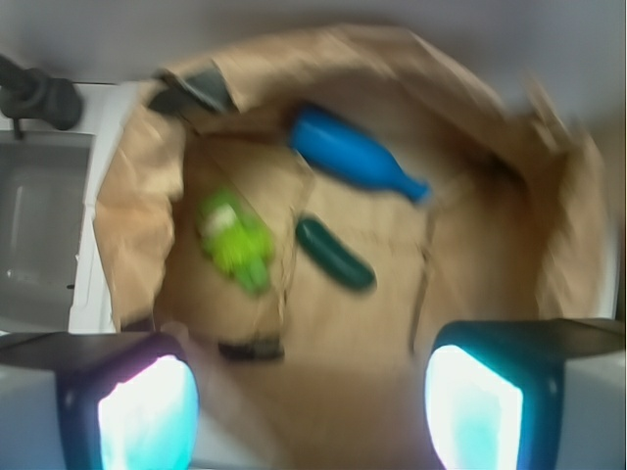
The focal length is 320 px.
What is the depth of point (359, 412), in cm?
24.7
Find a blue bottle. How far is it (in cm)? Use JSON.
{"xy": [355, 156], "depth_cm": 23.5}
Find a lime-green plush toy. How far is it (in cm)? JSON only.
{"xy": [235, 240], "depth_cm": 22.2}
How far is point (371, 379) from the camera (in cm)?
25.0
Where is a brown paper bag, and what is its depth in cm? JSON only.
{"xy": [510, 255], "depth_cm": 24.3}
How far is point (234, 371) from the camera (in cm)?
24.8
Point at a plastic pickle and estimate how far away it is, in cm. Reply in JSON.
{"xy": [336, 255], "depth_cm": 23.8}
